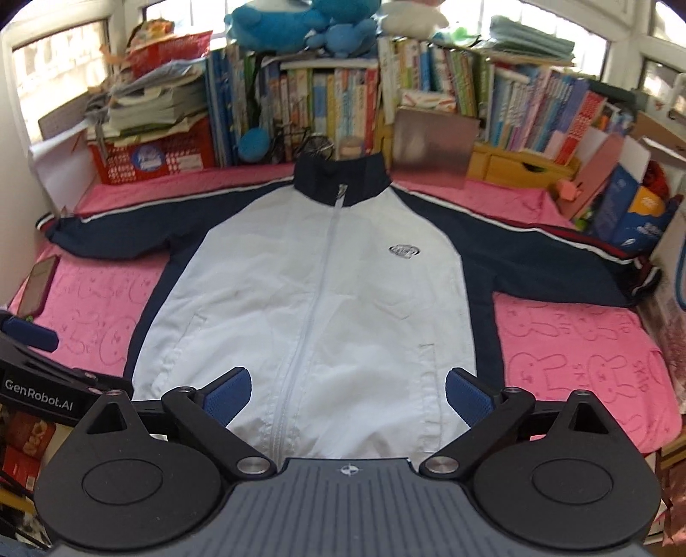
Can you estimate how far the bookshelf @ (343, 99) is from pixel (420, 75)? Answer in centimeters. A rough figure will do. 18cm
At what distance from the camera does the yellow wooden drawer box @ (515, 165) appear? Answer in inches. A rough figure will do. 24in
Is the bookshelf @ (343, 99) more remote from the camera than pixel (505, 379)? Yes
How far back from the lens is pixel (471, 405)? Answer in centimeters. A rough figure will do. 10cm
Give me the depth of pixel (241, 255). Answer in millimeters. 441mm
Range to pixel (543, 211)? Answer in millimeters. 574mm
